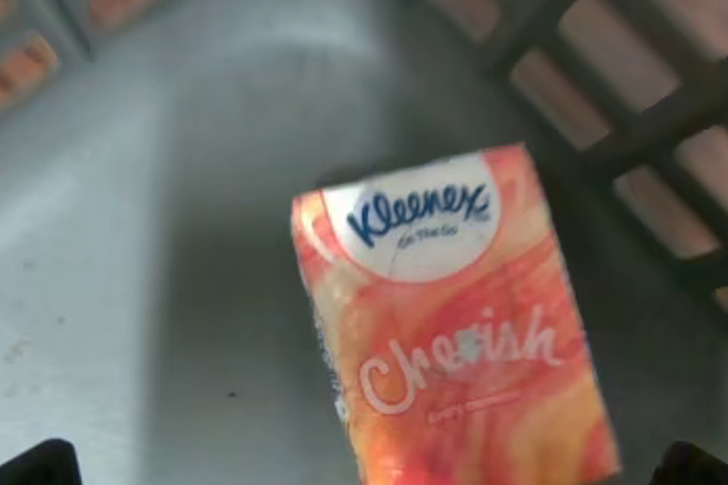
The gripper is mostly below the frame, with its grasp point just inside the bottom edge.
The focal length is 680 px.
To center the orange pack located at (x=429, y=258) on the tool axis, the gripper moves 1.4 cm to the right and 0.8 cm up.
The along-axis distance from the fingertips to the orange pack works out to 5.1 cm.
